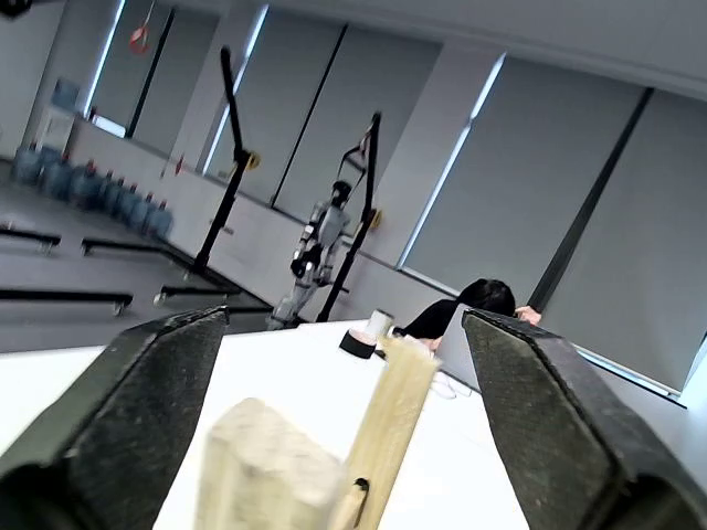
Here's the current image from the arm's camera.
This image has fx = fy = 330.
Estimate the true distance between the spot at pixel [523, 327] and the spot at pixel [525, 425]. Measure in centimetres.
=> Approximately 2.2 cm.
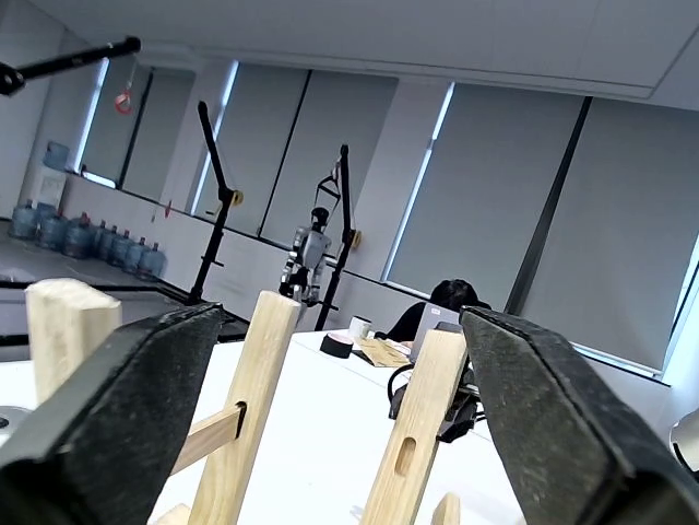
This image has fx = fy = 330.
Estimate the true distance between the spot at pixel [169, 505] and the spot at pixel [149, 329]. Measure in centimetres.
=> Approximately 32.8 cm.
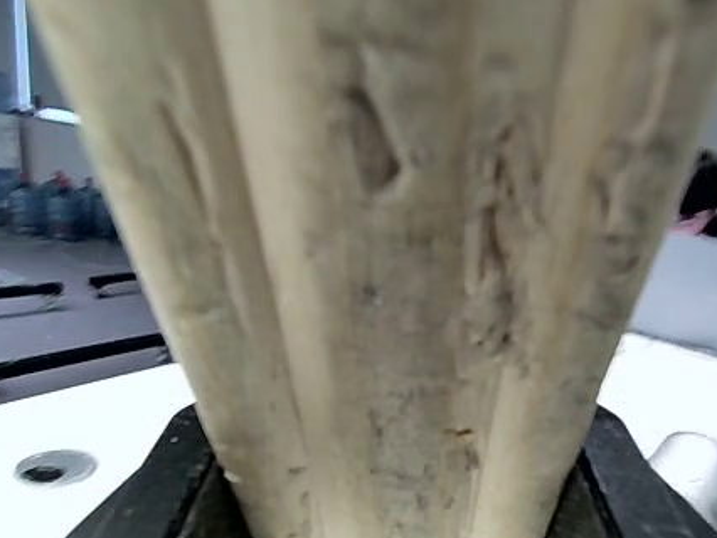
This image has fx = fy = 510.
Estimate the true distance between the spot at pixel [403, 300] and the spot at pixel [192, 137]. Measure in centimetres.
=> Approximately 2.2 cm.
